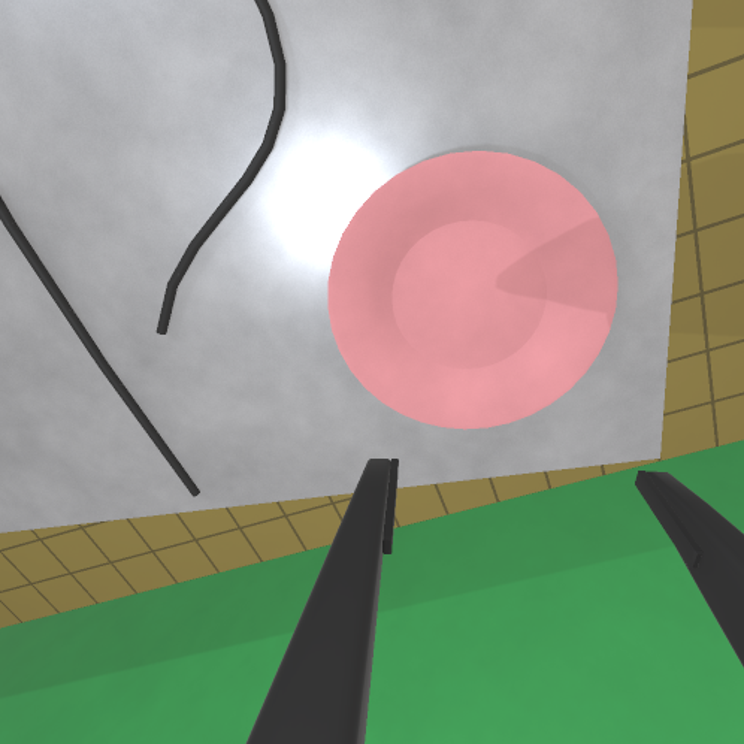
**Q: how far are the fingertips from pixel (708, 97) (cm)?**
23.0

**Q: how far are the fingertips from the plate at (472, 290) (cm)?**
16.3

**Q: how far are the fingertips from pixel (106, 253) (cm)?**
27.2

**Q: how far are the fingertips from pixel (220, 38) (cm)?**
24.7

